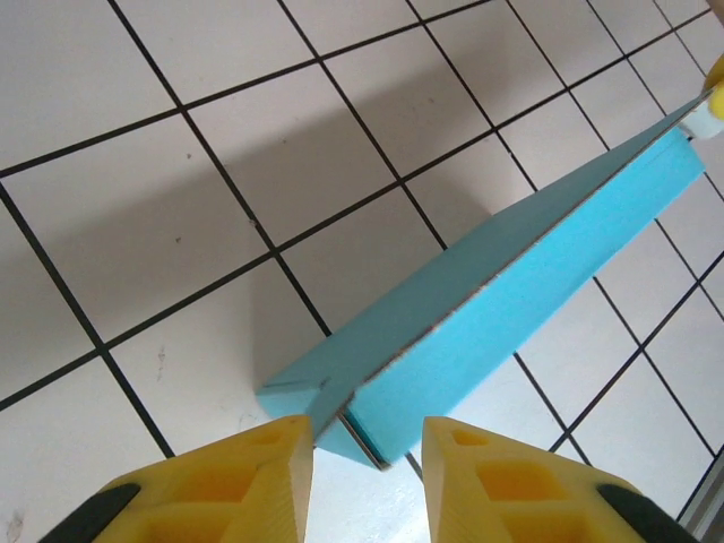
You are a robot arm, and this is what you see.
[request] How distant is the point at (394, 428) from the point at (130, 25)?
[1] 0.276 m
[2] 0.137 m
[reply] 1
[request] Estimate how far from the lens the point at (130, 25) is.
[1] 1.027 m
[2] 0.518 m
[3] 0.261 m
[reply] 3
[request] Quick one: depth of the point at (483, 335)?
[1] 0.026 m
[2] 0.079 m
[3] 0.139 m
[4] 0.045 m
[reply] 3
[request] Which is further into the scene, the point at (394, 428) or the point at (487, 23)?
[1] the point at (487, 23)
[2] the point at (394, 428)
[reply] 1
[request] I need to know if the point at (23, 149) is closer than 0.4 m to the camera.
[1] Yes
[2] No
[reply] 1
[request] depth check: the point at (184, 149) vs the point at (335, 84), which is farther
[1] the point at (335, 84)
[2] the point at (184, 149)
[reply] 1
